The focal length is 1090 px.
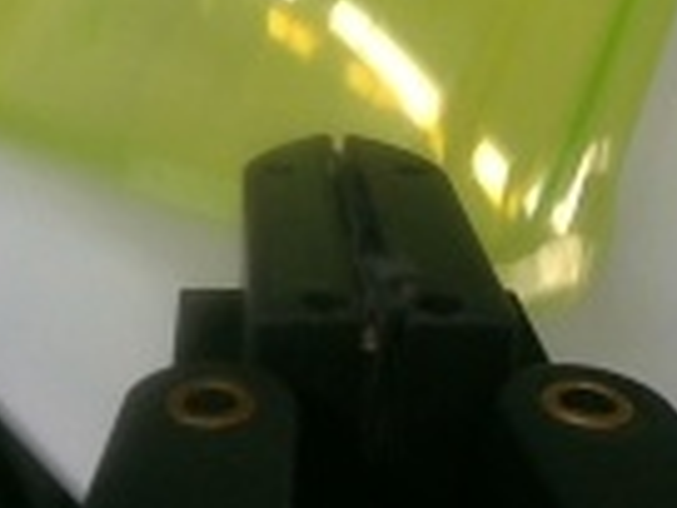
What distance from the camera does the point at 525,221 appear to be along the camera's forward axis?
0.20 metres

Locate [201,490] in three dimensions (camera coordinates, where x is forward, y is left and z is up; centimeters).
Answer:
(6.4, 0.8, -1.4)

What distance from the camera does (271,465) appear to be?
0.220 ft

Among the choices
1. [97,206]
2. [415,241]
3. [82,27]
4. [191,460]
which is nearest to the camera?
[191,460]

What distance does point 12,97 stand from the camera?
0.23 metres

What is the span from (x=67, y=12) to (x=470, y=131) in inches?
3.69

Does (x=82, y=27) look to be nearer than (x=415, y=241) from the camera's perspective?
No

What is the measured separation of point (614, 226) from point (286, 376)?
13.0 centimetres

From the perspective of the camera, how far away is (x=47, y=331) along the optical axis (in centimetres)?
19.9

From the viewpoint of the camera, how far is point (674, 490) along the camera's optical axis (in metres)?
0.07

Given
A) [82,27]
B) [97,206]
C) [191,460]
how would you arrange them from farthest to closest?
[82,27] → [97,206] → [191,460]

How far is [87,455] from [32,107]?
0.08 metres

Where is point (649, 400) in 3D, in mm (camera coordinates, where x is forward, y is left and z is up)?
(76, -21, -10)

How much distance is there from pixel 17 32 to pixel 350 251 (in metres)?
0.17

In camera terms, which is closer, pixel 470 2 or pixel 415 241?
pixel 415 241

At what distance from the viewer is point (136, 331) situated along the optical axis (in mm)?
197

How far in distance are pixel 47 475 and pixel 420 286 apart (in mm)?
129

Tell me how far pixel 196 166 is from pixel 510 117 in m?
0.06

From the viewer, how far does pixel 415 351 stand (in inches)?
3.09

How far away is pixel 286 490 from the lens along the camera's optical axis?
2.55 inches

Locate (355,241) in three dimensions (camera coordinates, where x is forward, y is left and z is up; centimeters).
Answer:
(8.9, -0.1, 0.1)

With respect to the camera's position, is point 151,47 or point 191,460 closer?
point 191,460

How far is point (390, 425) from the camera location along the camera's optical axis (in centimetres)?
8.0
